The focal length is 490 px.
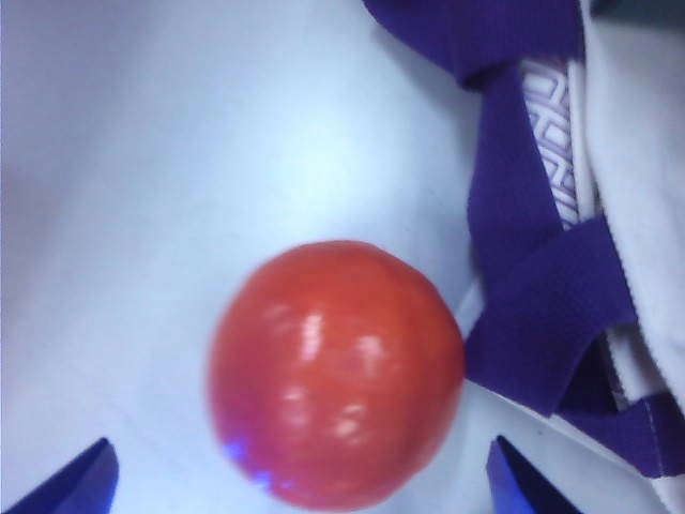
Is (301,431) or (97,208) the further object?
(97,208)

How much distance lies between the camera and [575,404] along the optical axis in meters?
0.144

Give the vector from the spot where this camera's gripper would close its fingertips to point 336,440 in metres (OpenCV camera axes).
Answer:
(0.006, 0.009, 0.025)

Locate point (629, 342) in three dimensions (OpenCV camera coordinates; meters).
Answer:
(0.079, 0.024, 0.138)

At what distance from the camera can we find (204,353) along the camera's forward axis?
19.6 cm

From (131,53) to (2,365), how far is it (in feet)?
0.484

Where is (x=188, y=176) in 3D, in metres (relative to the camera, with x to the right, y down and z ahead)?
(-0.069, -0.034, 0.211)

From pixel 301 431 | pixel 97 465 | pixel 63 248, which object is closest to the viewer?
pixel 97 465

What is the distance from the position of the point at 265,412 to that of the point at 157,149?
0.141 metres

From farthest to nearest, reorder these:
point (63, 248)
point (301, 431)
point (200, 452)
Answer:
point (63, 248) > point (200, 452) > point (301, 431)

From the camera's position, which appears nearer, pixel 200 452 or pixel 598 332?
pixel 598 332

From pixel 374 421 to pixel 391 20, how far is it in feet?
0.521

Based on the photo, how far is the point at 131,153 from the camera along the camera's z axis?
21.6 cm

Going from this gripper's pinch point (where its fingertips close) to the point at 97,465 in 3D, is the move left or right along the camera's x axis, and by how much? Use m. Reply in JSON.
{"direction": "left", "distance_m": 0.036}

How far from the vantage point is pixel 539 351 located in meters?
0.139

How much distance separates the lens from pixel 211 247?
0.204 meters

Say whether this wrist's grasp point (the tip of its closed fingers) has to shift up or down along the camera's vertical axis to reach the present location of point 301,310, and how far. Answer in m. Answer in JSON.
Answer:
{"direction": "up", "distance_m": 0.023}

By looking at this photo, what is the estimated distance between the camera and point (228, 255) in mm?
203

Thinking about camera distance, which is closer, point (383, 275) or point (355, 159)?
point (383, 275)

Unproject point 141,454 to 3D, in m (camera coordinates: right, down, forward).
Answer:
(-0.081, 0.078, 0.191)

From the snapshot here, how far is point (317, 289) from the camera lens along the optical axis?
0.419ft

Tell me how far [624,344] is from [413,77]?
0.443 feet

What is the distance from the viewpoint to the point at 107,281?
20.5cm

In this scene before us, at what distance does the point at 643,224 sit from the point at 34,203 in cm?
23.6

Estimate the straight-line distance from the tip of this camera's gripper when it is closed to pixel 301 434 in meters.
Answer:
0.026

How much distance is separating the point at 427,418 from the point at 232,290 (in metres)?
0.102

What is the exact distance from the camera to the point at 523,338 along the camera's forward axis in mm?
142
